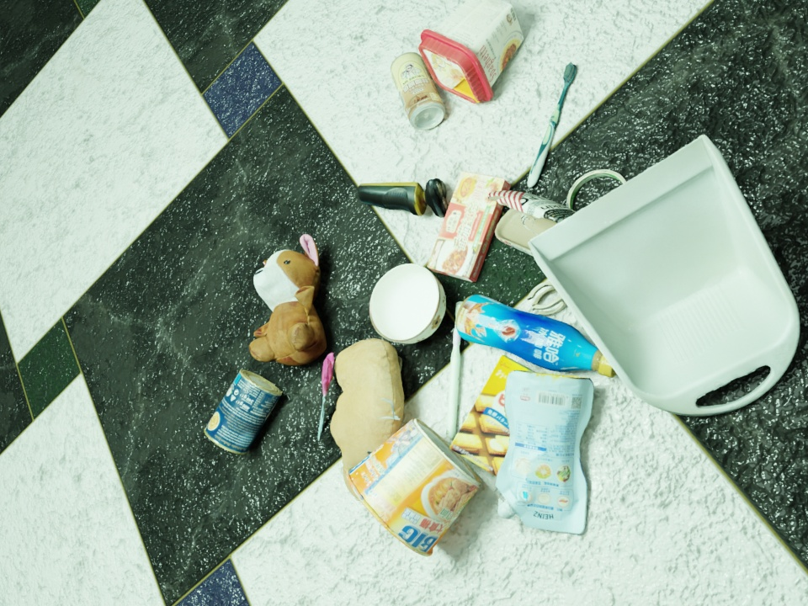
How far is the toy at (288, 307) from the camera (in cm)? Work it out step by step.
Opposite edges: (303, 234), (303, 365)
True size ≈ 20.1 cm
Size in the image = 365 - 234 = 131 px
Focal length ≈ 770 px
Distance from the camera = focal length * true size / size in the image = 770 * 20.1 / 131 = 118.1 cm
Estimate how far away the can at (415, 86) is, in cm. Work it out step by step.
Opposite edges: (404, 53), (432, 128)
True size ≈ 12.5 cm
Size in the image = sqrt((432 - 404)^2 + (128 - 53)^2) = 80 px
Distance from the camera = focal length * true size / size in the image = 770 * 12.5 / 80 = 120.3 cm
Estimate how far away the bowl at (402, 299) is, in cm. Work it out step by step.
Opposite edges: (408, 263), (408, 344)
True size ≈ 11.5 cm
Size in the image = 344 - 263 = 81 px
Distance from the camera = focal length * true size / size in the image = 770 * 11.5 / 81 = 109.3 cm
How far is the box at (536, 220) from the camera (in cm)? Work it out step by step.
Opposite edges: (492, 192), (559, 221)
True size ≈ 9.7 cm
Size in the image = sqrt((559 - 492)^2 + (221 - 192)^2) = 73 px
Distance from the camera = focal length * true size / size in the image = 770 * 9.7 / 73 = 102.3 cm
